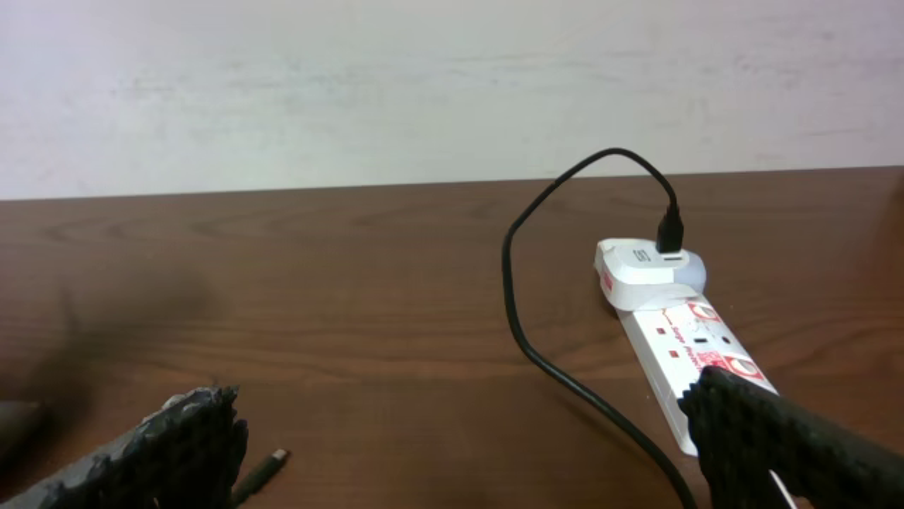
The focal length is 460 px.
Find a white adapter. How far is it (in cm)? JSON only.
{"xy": [682, 338], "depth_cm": 29.5}
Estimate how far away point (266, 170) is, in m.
0.61
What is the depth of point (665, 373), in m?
0.27
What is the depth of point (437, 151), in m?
0.59
